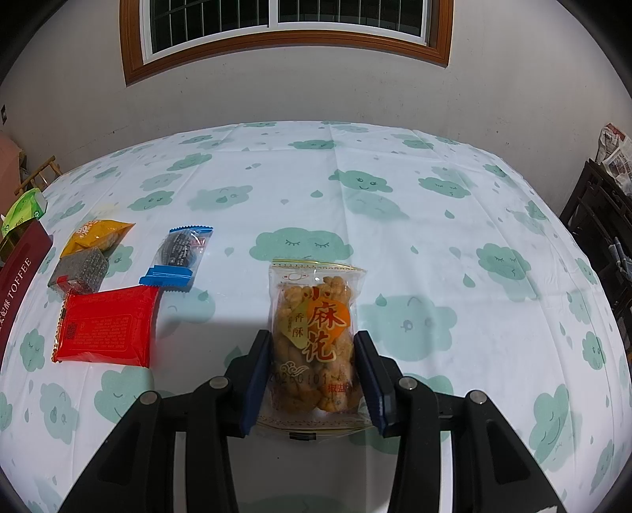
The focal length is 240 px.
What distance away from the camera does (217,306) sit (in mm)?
142

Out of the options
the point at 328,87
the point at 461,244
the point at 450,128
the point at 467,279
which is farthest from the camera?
the point at 450,128

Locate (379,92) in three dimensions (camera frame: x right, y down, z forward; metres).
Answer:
(0.301, -0.793, 0.819)

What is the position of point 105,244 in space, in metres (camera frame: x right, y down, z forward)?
(-0.188, -0.026, 0.162)

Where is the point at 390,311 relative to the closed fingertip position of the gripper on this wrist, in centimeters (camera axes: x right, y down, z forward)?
(4.7, -1.3, 1.2)

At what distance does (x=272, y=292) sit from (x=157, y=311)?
8.2cm

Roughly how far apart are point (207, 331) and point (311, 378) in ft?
0.237

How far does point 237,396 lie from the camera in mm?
69

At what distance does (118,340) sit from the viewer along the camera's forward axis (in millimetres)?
109

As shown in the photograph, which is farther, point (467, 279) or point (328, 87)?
point (328, 87)

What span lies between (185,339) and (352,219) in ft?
0.510

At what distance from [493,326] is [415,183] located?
181mm

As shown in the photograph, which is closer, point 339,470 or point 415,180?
point 339,470

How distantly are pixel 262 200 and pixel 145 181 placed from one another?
201 mm

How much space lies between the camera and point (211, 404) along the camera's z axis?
6.2cm

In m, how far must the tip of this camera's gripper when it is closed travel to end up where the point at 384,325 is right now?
0.042

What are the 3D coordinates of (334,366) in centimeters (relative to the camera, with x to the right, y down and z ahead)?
(1.0, 3.9, 9.6)

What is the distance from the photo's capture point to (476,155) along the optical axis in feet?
1.167

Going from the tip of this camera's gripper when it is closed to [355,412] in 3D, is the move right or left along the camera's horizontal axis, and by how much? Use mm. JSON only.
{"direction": "right", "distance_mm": 18}

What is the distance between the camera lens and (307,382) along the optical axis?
0.094 meters

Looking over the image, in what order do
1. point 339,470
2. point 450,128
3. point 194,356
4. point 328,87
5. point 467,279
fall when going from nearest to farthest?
point 339,470 → point 194,356 → point 467,279 → point 328,87 → point 450,128

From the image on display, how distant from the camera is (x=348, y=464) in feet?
0.284

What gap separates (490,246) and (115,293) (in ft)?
1.033

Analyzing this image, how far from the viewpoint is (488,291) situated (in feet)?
0.495

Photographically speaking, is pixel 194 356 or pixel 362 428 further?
pixel 194 356

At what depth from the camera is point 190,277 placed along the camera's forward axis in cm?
14.1

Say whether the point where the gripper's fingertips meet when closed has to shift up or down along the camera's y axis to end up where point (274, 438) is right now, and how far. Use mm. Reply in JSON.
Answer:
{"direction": "down", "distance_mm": 42}
